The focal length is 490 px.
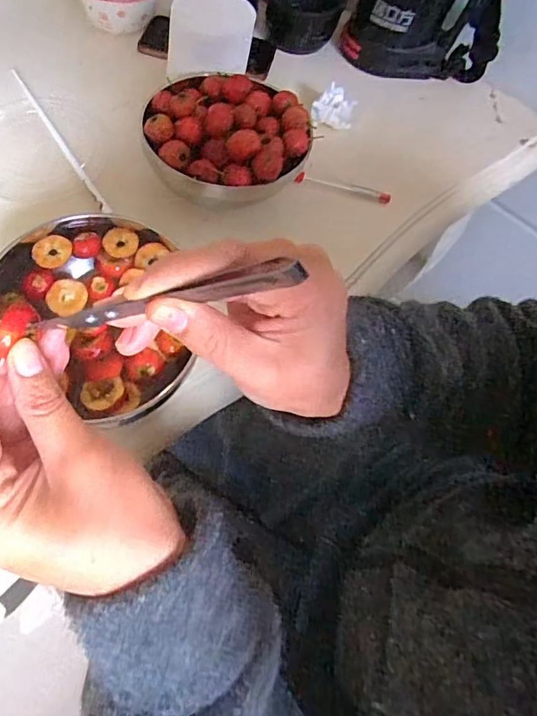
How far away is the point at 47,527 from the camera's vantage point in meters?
0.20

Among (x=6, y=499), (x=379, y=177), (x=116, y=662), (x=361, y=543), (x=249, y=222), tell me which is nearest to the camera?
(x=6, y=499)

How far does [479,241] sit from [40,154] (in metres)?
0.61

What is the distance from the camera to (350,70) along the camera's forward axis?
1.812 ft

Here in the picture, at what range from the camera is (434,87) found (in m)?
0.57

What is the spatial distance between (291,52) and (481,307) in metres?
0.39

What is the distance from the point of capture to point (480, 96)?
57.7 cm

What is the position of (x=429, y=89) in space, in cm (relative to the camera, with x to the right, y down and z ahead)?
(19.2, -32.7, 57.3)

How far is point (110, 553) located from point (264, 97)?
377 millimetres

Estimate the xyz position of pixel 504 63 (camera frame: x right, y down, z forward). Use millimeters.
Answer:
(266, -340, 553)

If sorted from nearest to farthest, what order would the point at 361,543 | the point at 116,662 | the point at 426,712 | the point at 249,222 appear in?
1. the point at 116,662
2. the point at 426,712
3. the point at 361,543
4. the point at 249,222

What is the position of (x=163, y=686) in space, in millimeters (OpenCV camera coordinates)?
(-44, 116, 217)

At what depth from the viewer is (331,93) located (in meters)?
0.49

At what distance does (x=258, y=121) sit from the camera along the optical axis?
39.8 cm

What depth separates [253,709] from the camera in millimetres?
228

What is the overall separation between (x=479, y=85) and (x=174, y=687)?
639 mm

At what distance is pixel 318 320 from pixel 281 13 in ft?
1.67

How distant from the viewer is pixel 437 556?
346 mm

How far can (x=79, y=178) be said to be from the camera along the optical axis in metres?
0.40

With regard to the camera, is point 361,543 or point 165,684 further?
point 361,543

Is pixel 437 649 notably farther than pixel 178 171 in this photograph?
No

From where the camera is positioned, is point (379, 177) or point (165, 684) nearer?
point (165, 684)

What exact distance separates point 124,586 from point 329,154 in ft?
1.41
